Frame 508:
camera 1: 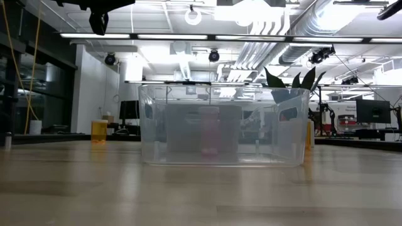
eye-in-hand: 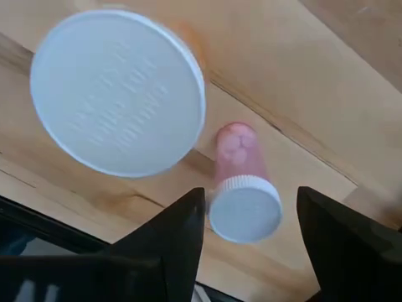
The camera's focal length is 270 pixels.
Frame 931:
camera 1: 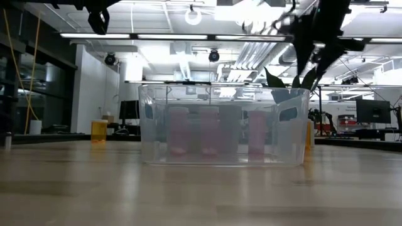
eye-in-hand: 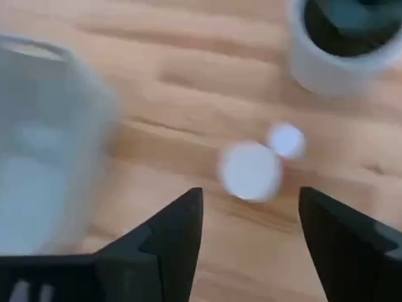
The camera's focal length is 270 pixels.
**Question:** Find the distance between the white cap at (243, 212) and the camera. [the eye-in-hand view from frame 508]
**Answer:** Close to 96 mm.

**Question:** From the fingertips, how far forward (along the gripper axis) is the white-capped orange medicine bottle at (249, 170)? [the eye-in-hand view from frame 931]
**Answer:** The white-capped orange medicine bottle at (249, 170) is 97 mm ahead.

